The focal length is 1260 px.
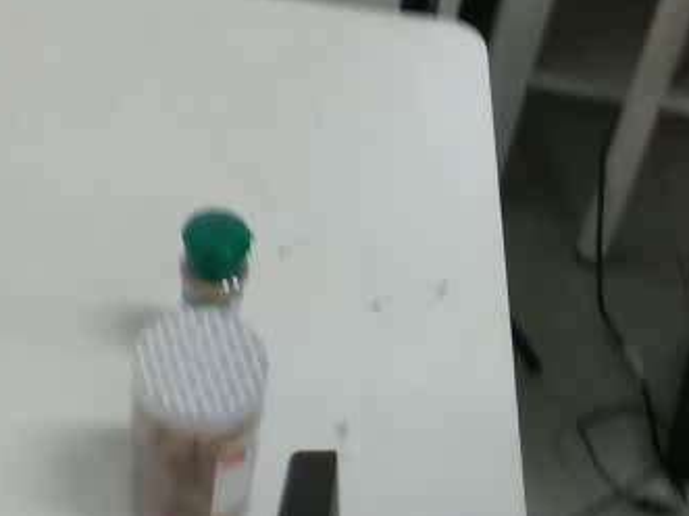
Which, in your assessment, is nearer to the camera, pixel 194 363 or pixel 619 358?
pixel 194 363

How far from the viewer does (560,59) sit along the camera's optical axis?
5.216 ft

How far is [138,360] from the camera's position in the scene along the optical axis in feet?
1.952

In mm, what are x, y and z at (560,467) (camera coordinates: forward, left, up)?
(1412, -246, -238)

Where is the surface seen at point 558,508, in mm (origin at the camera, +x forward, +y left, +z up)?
(1373, -238, -279)

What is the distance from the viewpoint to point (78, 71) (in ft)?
2.999

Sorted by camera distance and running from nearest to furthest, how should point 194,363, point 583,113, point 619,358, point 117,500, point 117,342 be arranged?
1. point 194,363
2. point 117,500
3. point 117,342
4. point 619,358
5. point 583,113

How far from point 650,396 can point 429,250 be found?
2.461 ft

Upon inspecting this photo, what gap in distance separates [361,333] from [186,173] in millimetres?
173

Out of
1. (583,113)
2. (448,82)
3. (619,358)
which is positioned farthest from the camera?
(583,113)

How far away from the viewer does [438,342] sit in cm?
78.8

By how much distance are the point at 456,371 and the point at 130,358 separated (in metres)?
0.198

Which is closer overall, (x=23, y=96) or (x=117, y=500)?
(x=117, y=500)

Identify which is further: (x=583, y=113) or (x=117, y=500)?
(x=583, y=113)

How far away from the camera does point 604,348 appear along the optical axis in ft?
5.075

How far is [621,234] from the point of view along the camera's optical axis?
5.572 feet

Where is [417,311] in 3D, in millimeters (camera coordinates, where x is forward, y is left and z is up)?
(805, -47, -34)

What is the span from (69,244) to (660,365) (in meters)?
0.944

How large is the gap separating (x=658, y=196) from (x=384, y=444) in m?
1.135

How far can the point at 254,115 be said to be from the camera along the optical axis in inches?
35.86

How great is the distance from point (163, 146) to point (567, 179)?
3.225 ft

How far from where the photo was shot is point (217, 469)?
0.612m

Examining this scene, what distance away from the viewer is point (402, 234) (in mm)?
850
